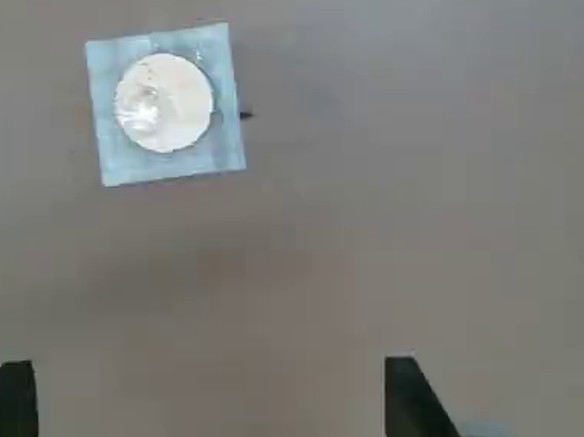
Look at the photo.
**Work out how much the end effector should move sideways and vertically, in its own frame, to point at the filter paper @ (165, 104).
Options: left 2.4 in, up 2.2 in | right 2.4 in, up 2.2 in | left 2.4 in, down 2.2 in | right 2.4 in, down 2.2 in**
left 2.4 in, up 2.2 in

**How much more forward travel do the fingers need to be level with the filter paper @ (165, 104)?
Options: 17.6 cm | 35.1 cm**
35.1 cm

